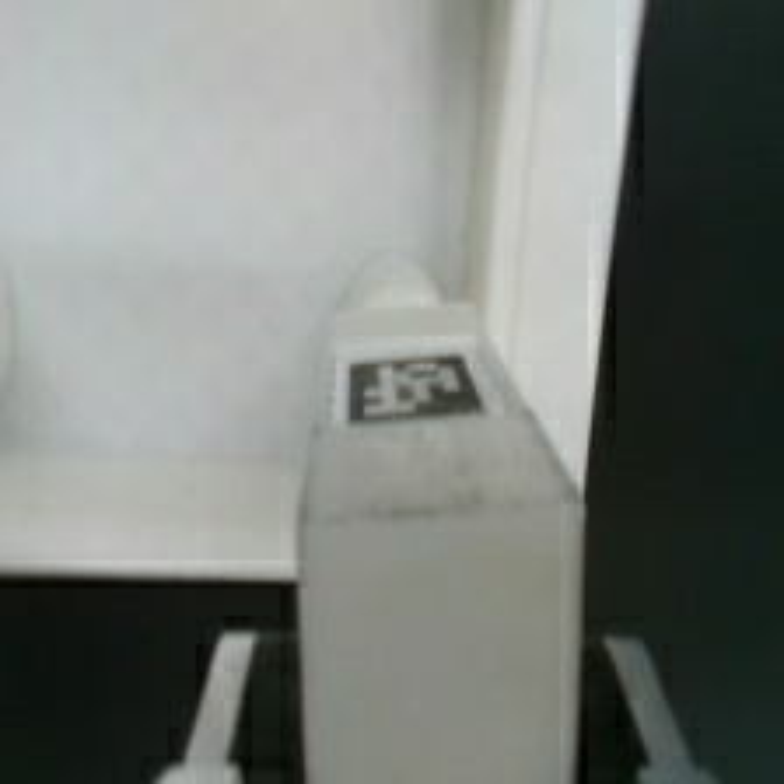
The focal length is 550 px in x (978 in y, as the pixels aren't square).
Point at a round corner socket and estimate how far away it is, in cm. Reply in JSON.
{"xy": [386, 278], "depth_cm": 13.3}
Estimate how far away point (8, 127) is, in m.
0.14
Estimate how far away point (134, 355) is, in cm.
15.0
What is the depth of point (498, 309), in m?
0.13
